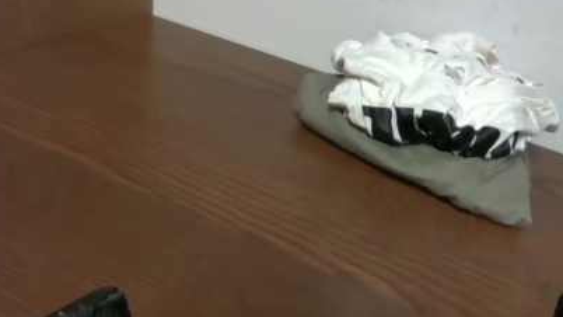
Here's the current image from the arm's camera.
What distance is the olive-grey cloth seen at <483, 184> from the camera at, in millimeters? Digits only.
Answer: 428
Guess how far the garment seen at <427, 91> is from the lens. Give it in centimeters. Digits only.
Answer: 43.8
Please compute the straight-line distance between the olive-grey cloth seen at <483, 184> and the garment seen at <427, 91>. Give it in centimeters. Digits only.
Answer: 10.2
